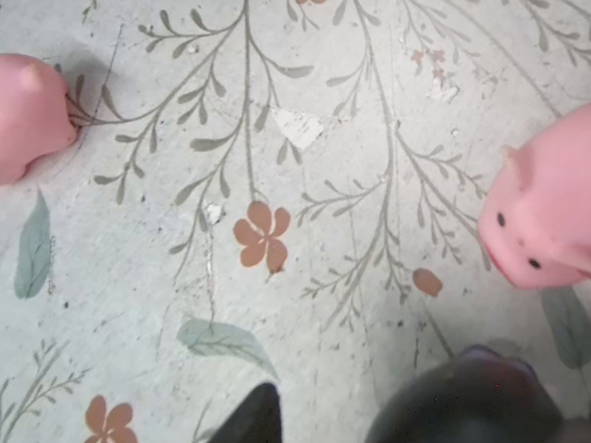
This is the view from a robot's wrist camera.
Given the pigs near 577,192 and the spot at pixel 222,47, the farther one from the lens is the spot at pixel 222,47.
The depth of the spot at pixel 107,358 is 6.6 inches.
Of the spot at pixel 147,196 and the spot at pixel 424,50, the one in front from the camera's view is the spot at pixel 424,50.
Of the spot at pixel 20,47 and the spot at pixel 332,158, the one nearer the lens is the spot at pixel 332,158.
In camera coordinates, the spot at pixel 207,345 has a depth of 6.1 inches.
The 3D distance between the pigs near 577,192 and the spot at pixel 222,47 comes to 4.5 inches.
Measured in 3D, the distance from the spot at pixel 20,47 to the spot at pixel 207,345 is 4.6 inches.
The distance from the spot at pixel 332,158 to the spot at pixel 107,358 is 3.2 inches.
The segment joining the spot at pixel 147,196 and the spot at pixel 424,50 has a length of 3.6 inches.
